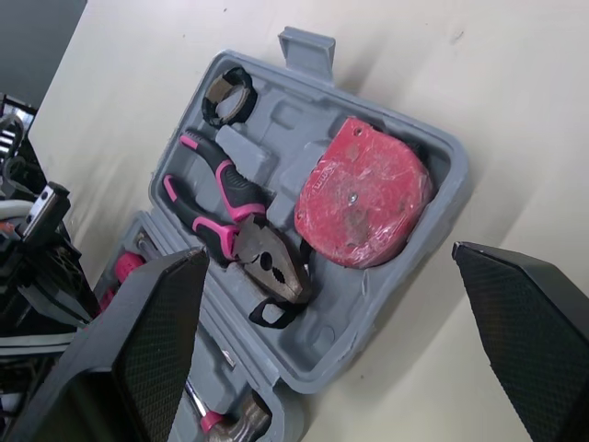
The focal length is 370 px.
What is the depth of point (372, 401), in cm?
15.2
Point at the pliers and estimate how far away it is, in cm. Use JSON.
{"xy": [238, 221], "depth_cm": 20.0}
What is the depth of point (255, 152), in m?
0.207
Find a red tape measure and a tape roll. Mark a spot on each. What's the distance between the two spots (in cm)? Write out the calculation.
Red tape measure: at (363, 193), depth ≈ 14.9 cm
Tape roll: at (229, 91), depth ≈ 24.8 cm
Difference in the image plane ≈ 10.6 cm
Depth difference = 24.8 - 14.9 = 9.9 cm
Distance = √(difference in the image plane² + depth difference²) = √(10.6² + 9.9²) = 14.5 cm
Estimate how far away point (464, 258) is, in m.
0.098
